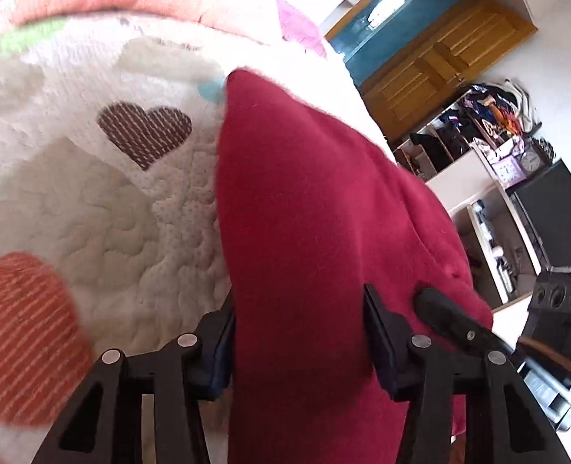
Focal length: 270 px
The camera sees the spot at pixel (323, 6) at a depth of 1.36 m.
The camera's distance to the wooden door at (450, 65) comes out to 1.82 m.
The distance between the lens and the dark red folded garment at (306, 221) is 0.11 m.
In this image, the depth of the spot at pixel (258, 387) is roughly 0.09 m.
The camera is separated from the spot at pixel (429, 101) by 2.00 m.
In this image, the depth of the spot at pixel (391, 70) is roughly 2.43 m.
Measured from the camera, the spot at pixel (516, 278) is 1.10 m away.
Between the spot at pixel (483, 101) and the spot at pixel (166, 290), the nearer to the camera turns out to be the spot at pixel (166, 290).
